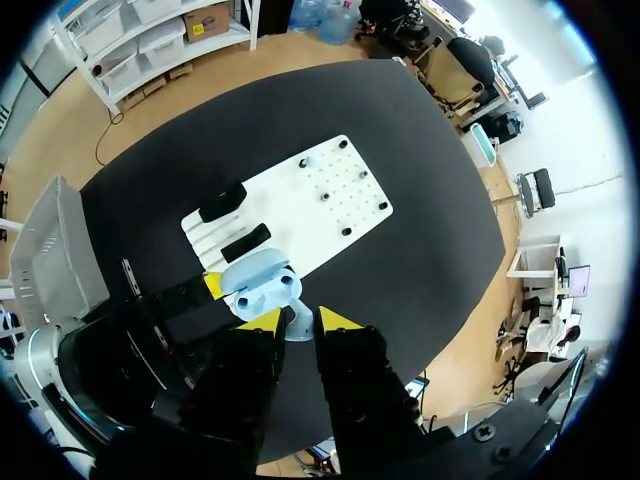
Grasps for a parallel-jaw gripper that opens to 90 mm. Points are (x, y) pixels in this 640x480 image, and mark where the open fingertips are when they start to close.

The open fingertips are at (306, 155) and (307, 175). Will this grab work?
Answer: Yes

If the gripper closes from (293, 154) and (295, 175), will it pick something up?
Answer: No

